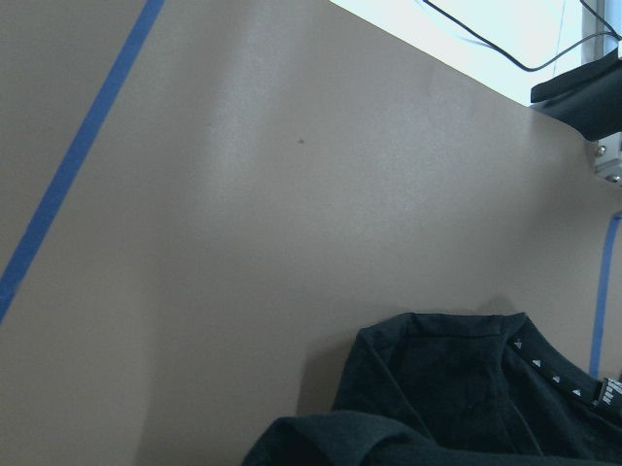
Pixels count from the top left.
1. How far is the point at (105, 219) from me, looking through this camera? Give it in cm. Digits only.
25.7
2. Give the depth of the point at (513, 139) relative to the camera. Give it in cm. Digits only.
36.9
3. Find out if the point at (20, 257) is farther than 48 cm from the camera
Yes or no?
No.
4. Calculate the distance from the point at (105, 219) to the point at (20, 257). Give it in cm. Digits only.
4.6
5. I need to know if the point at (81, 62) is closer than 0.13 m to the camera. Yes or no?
No.
